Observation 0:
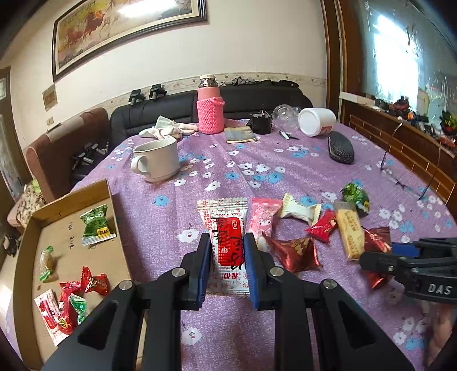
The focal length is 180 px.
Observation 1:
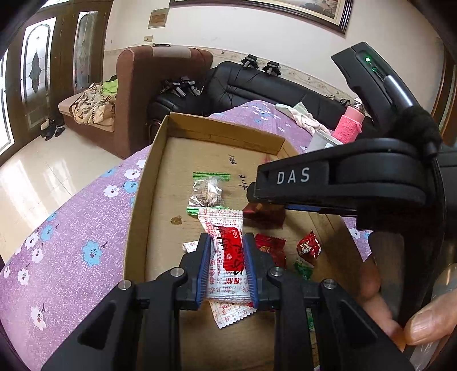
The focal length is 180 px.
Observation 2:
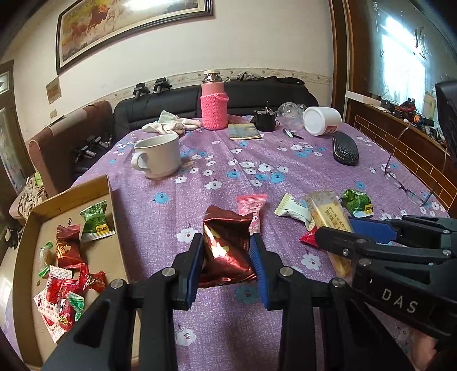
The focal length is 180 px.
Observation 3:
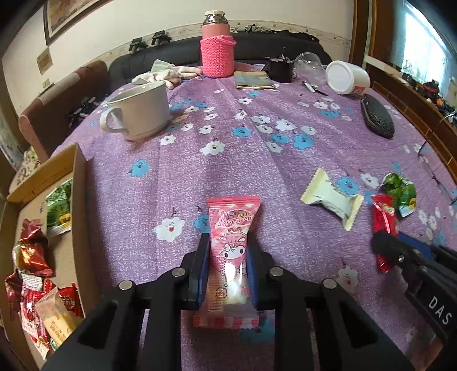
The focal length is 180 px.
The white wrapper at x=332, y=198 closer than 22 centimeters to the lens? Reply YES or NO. YES
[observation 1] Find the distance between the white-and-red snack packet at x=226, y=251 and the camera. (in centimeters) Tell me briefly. 10.9 centimeters or so.
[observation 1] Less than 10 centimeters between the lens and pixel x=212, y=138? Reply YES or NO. NO
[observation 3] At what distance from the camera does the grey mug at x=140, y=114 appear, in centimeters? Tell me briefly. 18.0 centimeters.
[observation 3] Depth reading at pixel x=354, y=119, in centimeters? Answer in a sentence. Pixel x=354, y=119 sits about 23.5 centimeters away.
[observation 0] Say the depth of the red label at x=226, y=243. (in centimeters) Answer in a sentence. It's roughly 11.1 centimeters from the lens.
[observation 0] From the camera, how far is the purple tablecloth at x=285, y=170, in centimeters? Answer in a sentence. That's 31.0 centimeters.
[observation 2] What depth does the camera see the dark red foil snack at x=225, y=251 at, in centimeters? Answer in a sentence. It's roughly 10.0 centimeters from the lens.
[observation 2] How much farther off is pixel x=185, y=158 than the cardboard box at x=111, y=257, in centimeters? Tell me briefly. About 19.1 centimeters.
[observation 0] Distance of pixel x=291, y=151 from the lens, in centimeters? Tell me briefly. About 38.4 centimeters from the camera.
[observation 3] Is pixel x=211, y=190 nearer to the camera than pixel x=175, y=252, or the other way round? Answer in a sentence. It's pixel x=175, y=252.
